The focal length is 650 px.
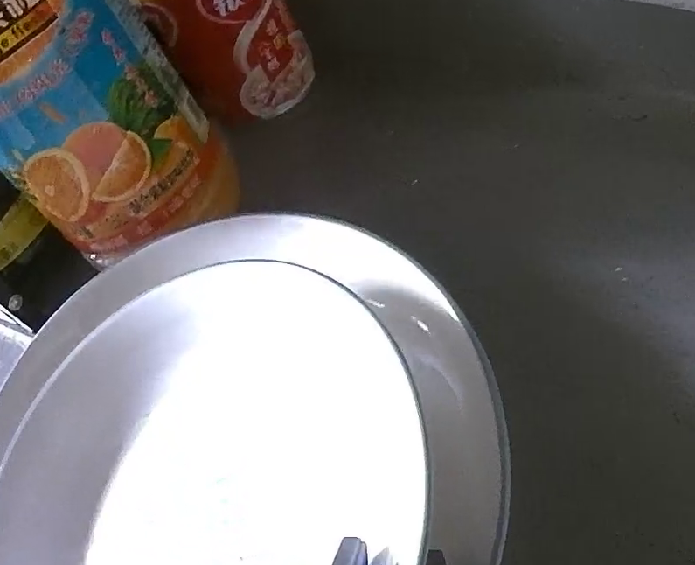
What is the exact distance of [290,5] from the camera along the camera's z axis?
1.065 ft

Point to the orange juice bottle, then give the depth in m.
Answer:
(42, 61), 0.191 m

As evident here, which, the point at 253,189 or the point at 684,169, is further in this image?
the point at 253,189

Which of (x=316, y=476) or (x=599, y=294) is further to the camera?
(x=599, y=294)

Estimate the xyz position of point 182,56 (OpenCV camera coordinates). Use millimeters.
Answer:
(-80, -113, 299)

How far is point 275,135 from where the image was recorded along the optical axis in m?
0.32

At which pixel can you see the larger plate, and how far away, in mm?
(462, 386), 154 mm

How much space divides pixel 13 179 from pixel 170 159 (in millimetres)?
63

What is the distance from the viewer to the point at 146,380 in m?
0.21

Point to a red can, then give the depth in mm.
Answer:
(234, 28), 288 mm

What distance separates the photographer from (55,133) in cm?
21.1

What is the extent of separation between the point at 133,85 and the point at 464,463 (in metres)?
0.17

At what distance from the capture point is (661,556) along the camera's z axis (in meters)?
0.16

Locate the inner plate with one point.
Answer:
[234, 456]

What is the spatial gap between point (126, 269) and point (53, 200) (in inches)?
1.95

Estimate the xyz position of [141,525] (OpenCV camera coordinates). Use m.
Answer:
(-0.068, 0.075, 0.191)

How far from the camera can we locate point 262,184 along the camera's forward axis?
0.30 meters

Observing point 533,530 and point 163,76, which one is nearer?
point 533,530

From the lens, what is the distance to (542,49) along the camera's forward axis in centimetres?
28.0

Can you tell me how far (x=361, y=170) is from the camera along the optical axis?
0.29 meters

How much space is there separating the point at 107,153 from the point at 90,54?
3.9 centimetres
